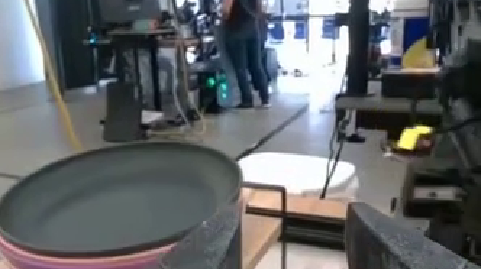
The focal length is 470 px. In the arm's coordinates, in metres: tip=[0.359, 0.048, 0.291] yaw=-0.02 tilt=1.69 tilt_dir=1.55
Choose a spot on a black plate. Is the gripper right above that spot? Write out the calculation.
Black plate: pixel (119, 198)
Going straight down, the gripper lands: below the image
Offset right in the image ~ -0.131 m
Offset up in the image ~ 0.289 m
Image right, in the arm's axes = (cos(yaw), sin(yaw)) = (cos(-0.02), sin(-0.02)) = (1.000, -0.020)
Image up, in the arm's axes = (-sin(yaw), cos(yaw)) = (0.020, 1.000)
Move = offset right * image right + offset up * image up = -0.131 * (1.000, -0.020) + 0.289 * (0.020, 1.000) = (-0.125, 0.292) m
New position = tip + move = (0.359, 0.048) + (-0.125, 0.292) = (0.234, 0.340) m
Distance to move = sqrt((-0.125)**2 + 0.292**2) = 0.318 m
Lined up (within 0.02 m)? 0.318 >= 0.02, so no
